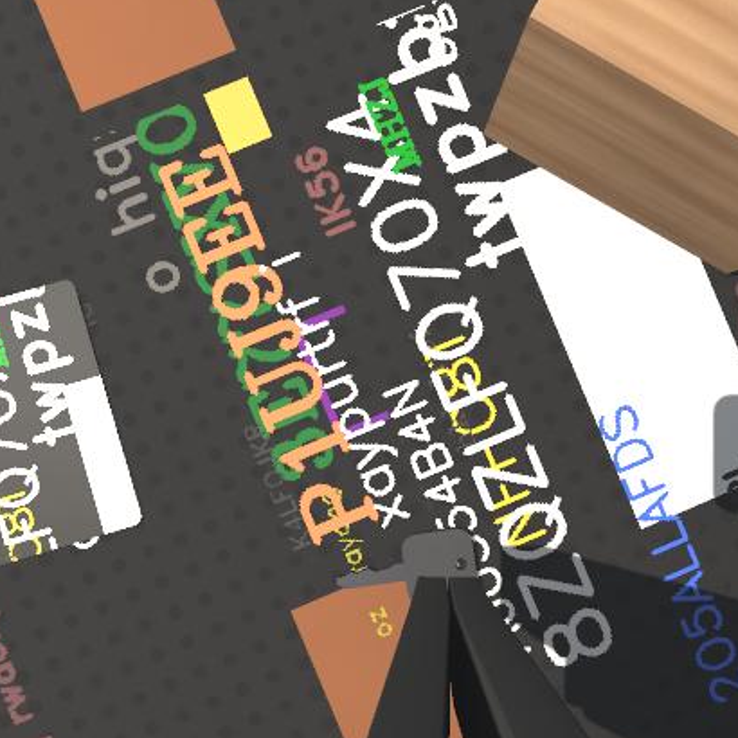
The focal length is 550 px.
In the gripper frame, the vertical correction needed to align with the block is 5 inches up.
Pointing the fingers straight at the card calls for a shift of 5 inches to the left and 2 inches up.
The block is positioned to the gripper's right.
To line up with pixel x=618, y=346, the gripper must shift right.
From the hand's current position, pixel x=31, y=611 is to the left.
